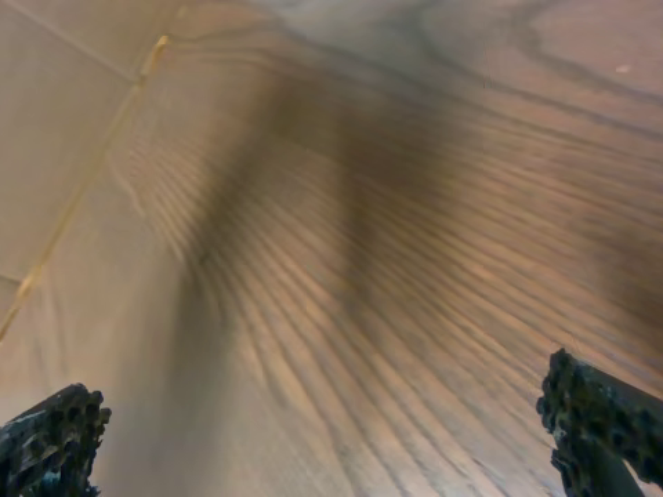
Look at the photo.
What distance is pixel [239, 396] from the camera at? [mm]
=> About 283 millimeters from the camera.
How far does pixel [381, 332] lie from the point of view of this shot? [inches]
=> It's roughly 9.1 inches from the lens.
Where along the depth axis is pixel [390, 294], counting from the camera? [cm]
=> I'd say 23.5 centimeters.
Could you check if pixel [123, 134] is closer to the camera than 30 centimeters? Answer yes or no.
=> No
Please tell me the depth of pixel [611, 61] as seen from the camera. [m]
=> Roughly 0.204 meters from the viewpoint.
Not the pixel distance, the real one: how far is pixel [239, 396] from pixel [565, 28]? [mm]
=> 273 millimeters or so.
